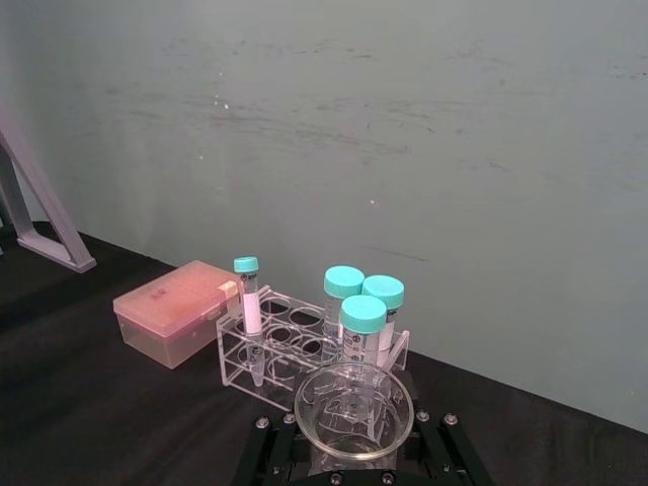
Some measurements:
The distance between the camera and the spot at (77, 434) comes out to 0.328 m.
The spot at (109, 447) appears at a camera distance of 0.319 m.
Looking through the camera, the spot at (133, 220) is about 1.074 m away.
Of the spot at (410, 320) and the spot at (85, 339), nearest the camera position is the spot at (85, 339).
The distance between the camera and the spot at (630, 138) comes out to 0.491 m.
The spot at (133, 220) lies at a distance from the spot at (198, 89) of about 0.457 m.
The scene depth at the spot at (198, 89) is 0.794 m.
